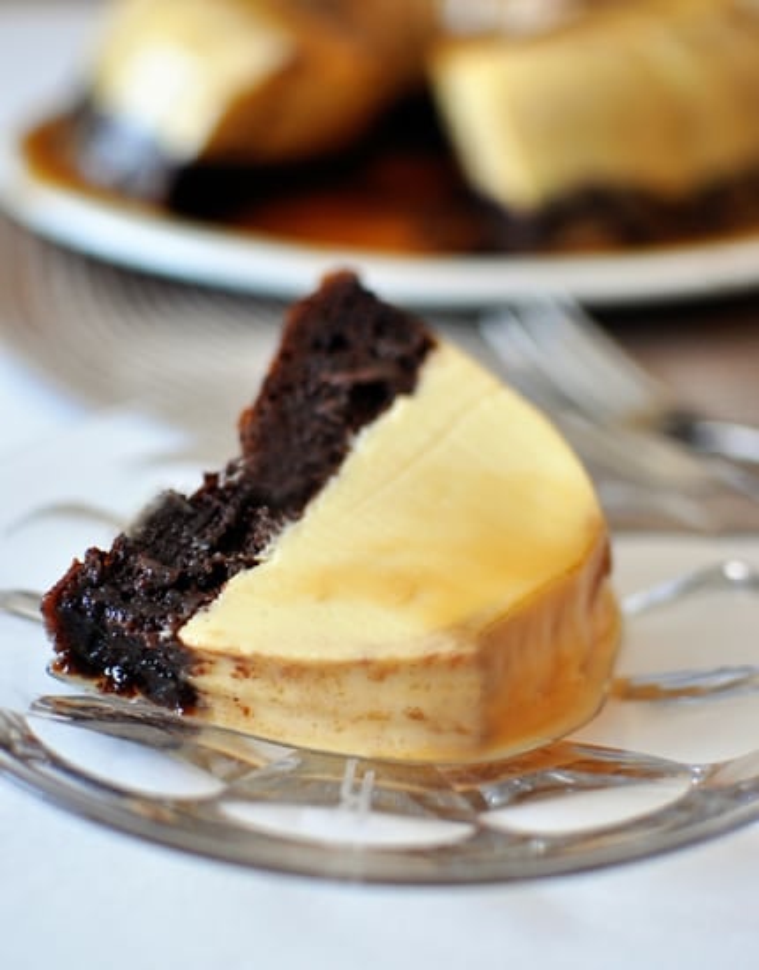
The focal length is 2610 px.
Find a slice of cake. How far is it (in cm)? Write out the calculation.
Location: (362, 560)
Edges: (45, 603), (606, 529)
Span in pixels = √((606 - 45)² + (603 - 529)²) = 566 px
Actual span ≈ 9.0 cm
Distance from the camera = focal length · actual span / span in pixels = 2610 · 9.0 / 566 = 41.5 cm
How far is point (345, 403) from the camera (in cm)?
46.2
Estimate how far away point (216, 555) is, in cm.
42.0
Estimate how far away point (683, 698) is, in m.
0.417
